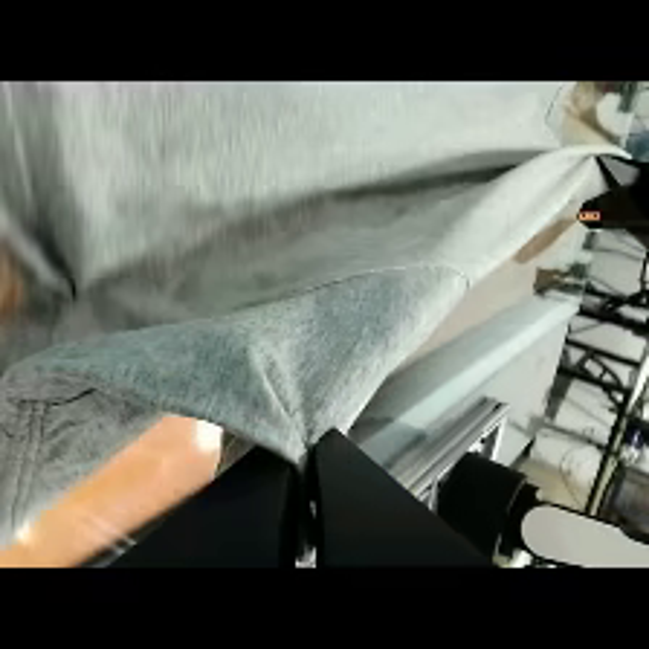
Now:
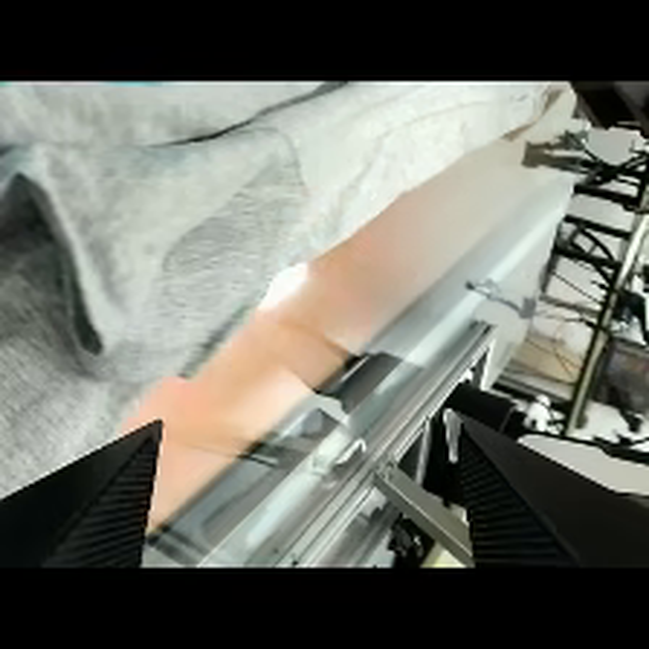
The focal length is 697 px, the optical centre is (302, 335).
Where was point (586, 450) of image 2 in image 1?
[603, 527]
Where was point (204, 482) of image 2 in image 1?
[194, 484]
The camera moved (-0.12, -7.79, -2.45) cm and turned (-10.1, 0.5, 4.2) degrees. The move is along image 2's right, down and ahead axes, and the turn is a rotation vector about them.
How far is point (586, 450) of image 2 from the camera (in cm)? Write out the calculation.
Match in image 1: (603, 527)
Lens distortion: small
With the camera's turn undone = (603, 527) rotated by (10.1, -0.5, -4.2) degrees = (596, 378)
Disparity in y = 378 - 450 = -72 px
Pixels from centre = 378 - 335 = 43 px
Depth = (focal length * move down - pixels from centre * move ahead) / disparity = (697 * (-7.79) - 43 * (-2.45)) / (-72) = (-5429.63 - (-105.35)) / (-72) = -5324.28 / (-72) = 73.9 cm
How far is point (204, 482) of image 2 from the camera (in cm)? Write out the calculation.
Match in image 1: (194, 484)
Lens distortion: small
With the camera's turn undone = (194, 484) rotated by (10.1, -0.5, -4.2) degrees = (197, 367)
Disparity in y = 367 - 482 = -115 px
Pixels from centre = 367 - 335 = 32 px
Depth = (focal length * move down - pixels from centre * move ahead) / disparity = (697 * (-7.79) - 32 * (-2.45)) / (-115) = (-5429.63 - (-78.4)) / (-115) = -5351.23 / (-115) = 46.5 cm
